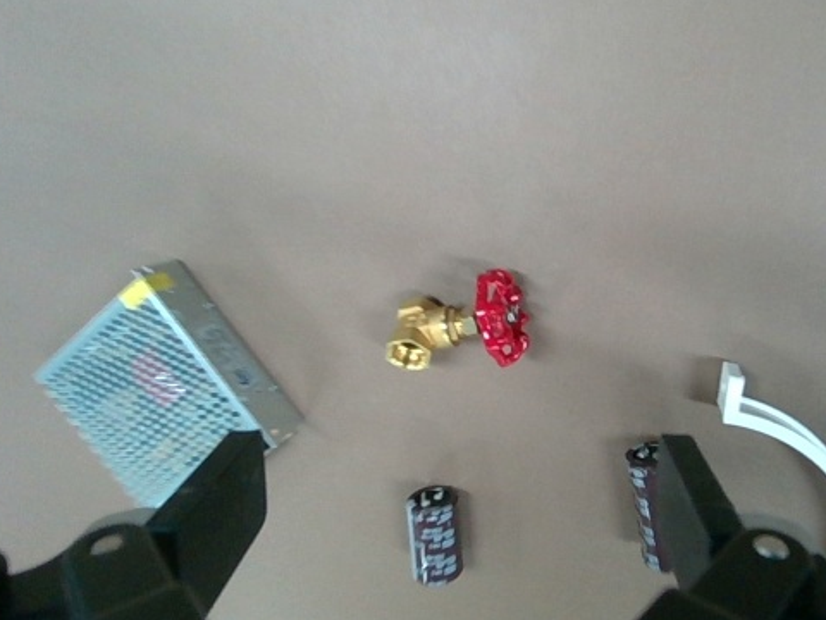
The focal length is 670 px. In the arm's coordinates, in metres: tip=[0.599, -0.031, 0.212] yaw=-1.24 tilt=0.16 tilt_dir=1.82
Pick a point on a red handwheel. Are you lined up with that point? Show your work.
Red handwheel: pixel (501, 317)
Spot straight below the gripper: (546, 298)
Error right in the image ≈ -0.018 m
Error up in the image ≈ -0.001 m
Image right, in the arm's axes = (cos(yaw), sin(yaw)) = (cos(-1.24), sin(-1.24)) = (0.325, -0.946)
Image up, in the arm's axes = (-sin(yaw), cos(yaw)) = (0.946, 0.325)
Move = error right * image right + error up * image up = -0.018 * (0.325, -0.946) + (-0.001) * (0.946, 0.325) = (-0.007, 0.017) m
Goal = tip + move = (0.599, -0.031) + (-0.007, 0.017) = (0.592, -0.014) m
Length of the move = sqrt((-0.007)^2 + 0.017^2) = 0.018 m
Lined up (within 0.02 m)? 0.018 < 0.02, so yes
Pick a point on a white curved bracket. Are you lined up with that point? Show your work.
White curved bracket: pixel (806, 445)
Spot straight below the gripper: (546, 298)
Error right in the image ≈ 0.135 m
Error up in the image ≈ -0.069 m
Image right, in the arm's axes = (cos(yaw), sin(yaw)) = (cos(-1.24), sin(-1.24)) = (0.325, -0.946)
Image up, in the arm's axes = (-sin(yaw), cos(yaw)) = (0.946, 0.325)
Move = error right * image right + error up * image up = 0.135 * (0.325, -0.946) + (-0.069) * (0.946, 0.325) = (-0.021, -0.150) m
Goal = tip + move = (0.599, -0.031) + (-0.021, -0.150) = (0.578, -0.181) m
Length of the move = sqrt((-0.021)^2 + (-0.150)^2) = 0.151 m
Lined up (within 0.02 m)? 0.151 >= 0.02, so no
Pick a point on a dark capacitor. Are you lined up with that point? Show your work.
Dark capacitor: pixel (434, 534)
Spot straight below the gripper: (546, 298)
Error right in the image ≈ -0.062 m
Error up in the image ≈ -0.132 m
Image right, in the arm's axes = (cos(yaw), sin(yaw)) = (cos(-1.24), sin(-1.24)) = (0.325, -0.946)
Image up, in the arm's axes = (-sin(yaw), cos(yaw)) = (0.946, 0.325)
Move = error right * image right + error up * image up = -0.062 * (0.325, -0.946) + (-0.132) * (0.946, 0.325) = (-0.145, 0.016) m
Goal = tip + move = (0.599, -0.031) + (-0.145, 0.016) = (0.454, -0.015) m
Length of the move = sqrt((-0.145)^2 + 0.016^2) = 0.146 m
Lined up (within 0.02 m)? 0.146 >= 0.02, so no
